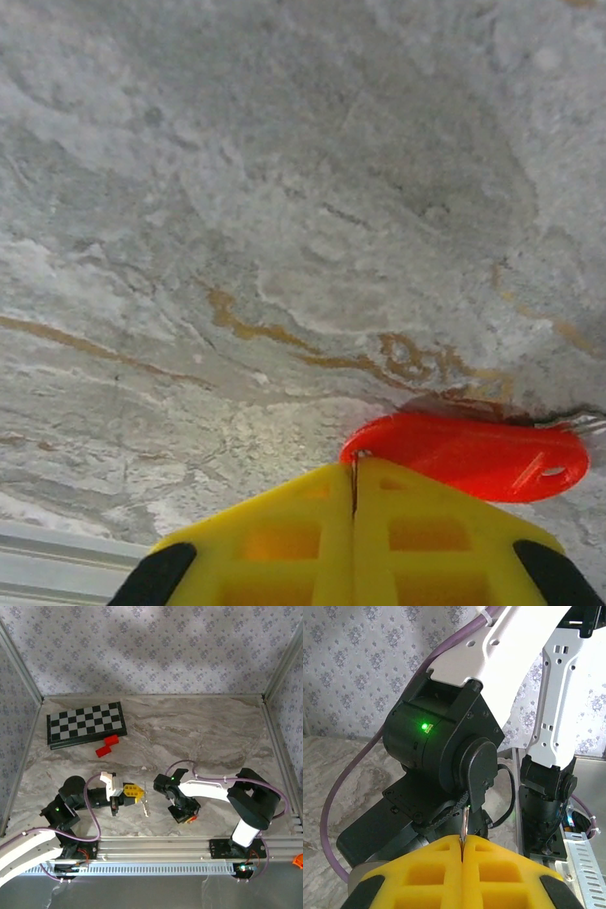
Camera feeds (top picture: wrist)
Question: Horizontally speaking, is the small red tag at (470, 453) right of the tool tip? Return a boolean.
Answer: true

